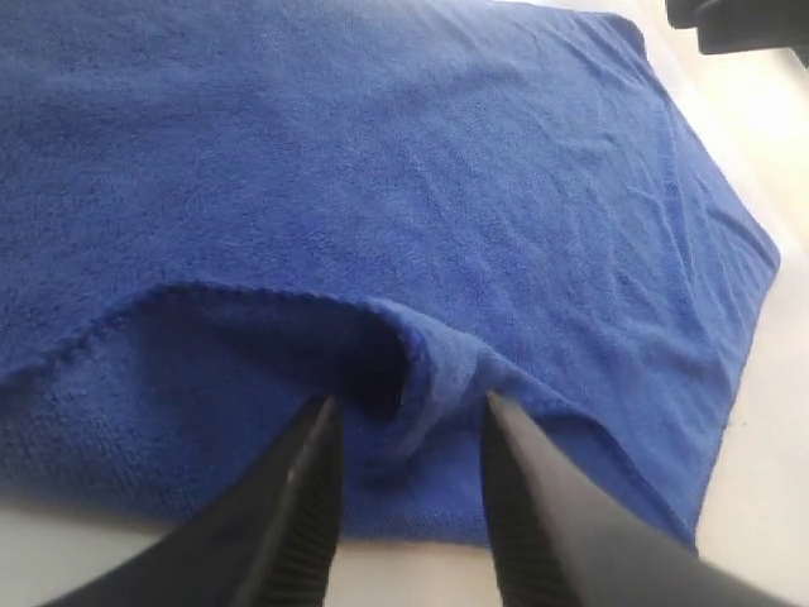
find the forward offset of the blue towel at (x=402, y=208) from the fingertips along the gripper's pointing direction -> 12.0 centimetres in the pointing direction.
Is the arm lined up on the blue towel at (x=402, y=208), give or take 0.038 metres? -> Yes
